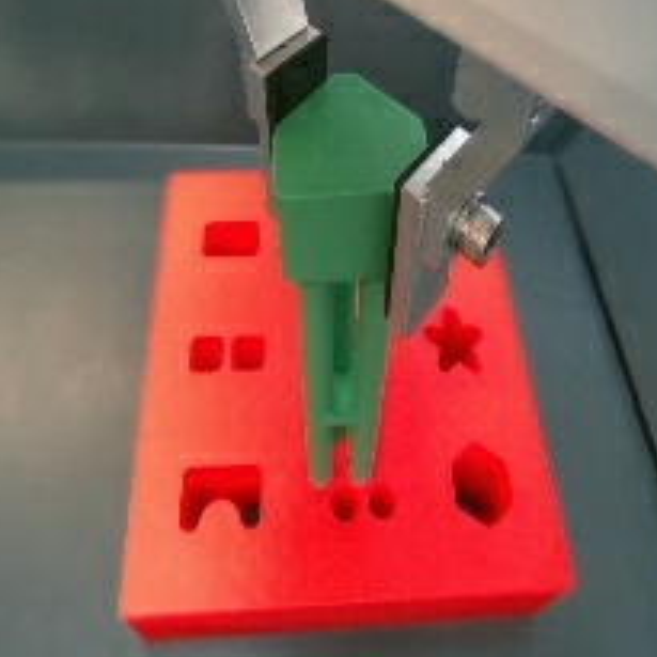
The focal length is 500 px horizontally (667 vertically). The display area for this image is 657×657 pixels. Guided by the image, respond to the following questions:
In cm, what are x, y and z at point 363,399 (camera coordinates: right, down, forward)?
(1.4, 2.1, 19.5)

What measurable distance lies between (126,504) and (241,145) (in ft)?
0.829

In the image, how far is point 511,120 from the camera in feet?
0.307

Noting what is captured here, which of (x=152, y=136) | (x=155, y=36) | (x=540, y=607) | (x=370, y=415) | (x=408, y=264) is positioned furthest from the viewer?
(x=152, y=136)

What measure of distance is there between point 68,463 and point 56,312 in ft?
0.304

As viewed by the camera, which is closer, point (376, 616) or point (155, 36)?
point (376, 616)

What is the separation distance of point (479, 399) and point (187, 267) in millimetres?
190

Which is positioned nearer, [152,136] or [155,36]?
[155,36]

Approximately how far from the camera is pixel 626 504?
1.065 feet

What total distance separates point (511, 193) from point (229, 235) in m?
0.254

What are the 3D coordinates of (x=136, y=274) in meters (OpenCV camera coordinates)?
(-0.145, -0.031, 0.376)

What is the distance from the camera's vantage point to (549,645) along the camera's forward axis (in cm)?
28.3

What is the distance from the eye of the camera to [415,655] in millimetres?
275

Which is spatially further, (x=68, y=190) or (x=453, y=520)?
(x=68, y=190)

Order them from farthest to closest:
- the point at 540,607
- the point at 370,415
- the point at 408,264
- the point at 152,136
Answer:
the point at 152,136 > the point at 540,607 > the point at 370,415 > the point at 408,264

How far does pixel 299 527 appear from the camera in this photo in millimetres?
253

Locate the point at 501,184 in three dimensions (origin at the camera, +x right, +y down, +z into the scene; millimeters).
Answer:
(154, -96, 449)

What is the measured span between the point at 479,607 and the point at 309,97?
0.221m

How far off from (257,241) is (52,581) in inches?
7.81

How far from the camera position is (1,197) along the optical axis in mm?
400

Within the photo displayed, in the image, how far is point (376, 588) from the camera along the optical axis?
0.796 feet

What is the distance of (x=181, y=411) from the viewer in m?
0.275

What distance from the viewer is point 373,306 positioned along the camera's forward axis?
161 millimetres
